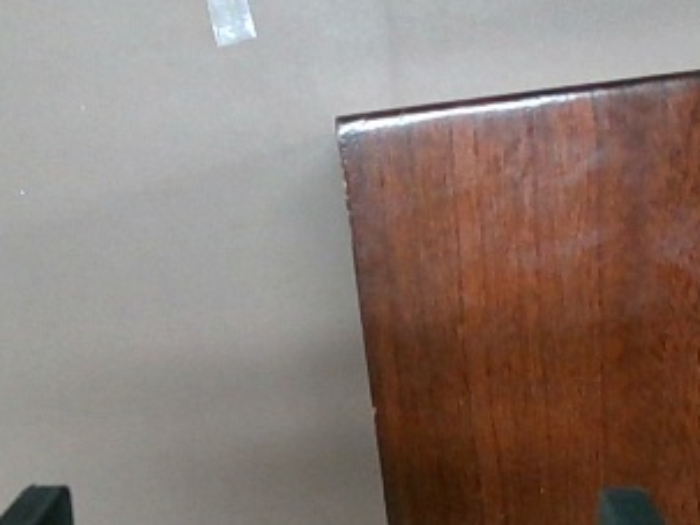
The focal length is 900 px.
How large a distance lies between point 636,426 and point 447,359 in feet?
0.25

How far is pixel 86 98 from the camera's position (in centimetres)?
53.7

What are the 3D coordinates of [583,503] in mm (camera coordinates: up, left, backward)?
(-92, -90, -349)

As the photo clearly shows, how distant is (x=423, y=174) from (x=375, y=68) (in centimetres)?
21.9

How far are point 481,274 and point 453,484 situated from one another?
0.269ft

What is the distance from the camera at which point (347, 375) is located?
555 millimetres

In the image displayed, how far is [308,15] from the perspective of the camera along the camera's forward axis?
1.743ft

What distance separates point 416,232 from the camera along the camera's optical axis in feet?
1.10

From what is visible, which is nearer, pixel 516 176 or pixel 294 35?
pixel 516 176

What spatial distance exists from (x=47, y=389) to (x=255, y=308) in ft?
0.46

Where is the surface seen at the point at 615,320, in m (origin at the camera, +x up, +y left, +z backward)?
(-0.022, -0.100, -0.341)

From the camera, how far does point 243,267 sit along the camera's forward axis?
1.799 ft

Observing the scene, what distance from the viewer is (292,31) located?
0.53m

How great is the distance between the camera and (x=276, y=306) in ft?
1.81

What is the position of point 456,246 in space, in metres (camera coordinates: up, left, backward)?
(0.006, -0.040, -0.337)

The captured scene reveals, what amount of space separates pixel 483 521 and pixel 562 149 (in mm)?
146

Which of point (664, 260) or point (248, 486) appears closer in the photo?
point (664, 260)

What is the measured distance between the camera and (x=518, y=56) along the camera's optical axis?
534 millimetres

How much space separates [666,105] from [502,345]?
108 mm

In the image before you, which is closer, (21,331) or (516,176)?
(516,176)

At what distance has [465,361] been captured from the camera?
34.2 cm
